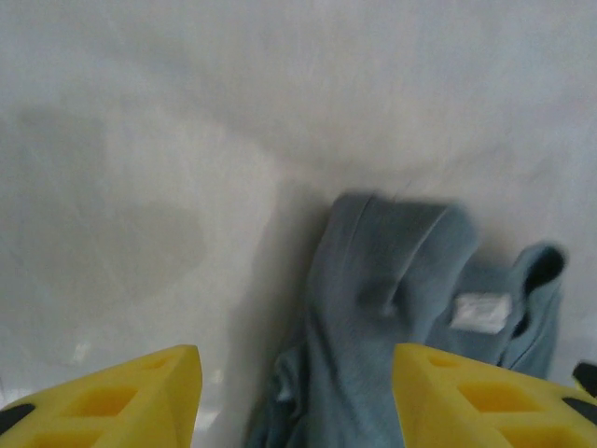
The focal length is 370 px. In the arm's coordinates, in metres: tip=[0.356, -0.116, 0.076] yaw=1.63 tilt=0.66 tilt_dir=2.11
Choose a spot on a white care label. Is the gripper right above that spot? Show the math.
White care label: at (481, 319)
Going straight down, the gripper lands at: (209, 296)
Gap right in the image ≈ 0.119 m
Gap up in the image ≈ -0.024 m
Image right, in the arm's axes = (cos(yaw), sin(yaw)) = (cos(1.63), sin(1.63)) = (-0.059, 0.998)
Image up, in the arm's axes = (-sin(yaw), cos(yaw)) = (-0.998, -0.059)
Move = gap right × image right + gap up × image up = 0.119 × (-0.059, 0.998) + (-0.024) × (-0.998, -0.059) = (0.017, 0.120) m
Target = tip + move = (0.356, -0.116) + (0.017, 0.120) = (0.373, 0.004) m
Length of the move = √(0.017² + 0.120²) = 0.121 m
Lined up (within 0.02 m)? 0.121 ≥ 0.02, so no
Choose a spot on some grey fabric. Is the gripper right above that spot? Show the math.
Grey fabric: at (393, 261)
Going straight down, the gripper lands at: (209, 296)
Gap right in the image ≈ 0.057 m
Gap up in the image ≈ 0.014 m
Image right, in the arm's axes = (cos(yaw), sin(yaw)) = (cos(1.63), sin(1.63)) = (-0.059, 0.998)
Image up, in the arm's axes = (-sin(yaw), cos(yaw)) = (-0.998, -0.059)
Move = gap right × image right + gap up × image up = 0.057 × (-0.059, 0.998) + 0.014 × (-0.998, -0.059) = (-0.017, 0.056) m
Target = tip + move = (0.356, -0.116) + (-0.017, 0.056) = (0.339, -0.060) m
Length of the move = √((-0.017)² + 0.056²) = 0.059 m
Lined up (within 0.02 m)? 0.059 ≥ 0.02, so no
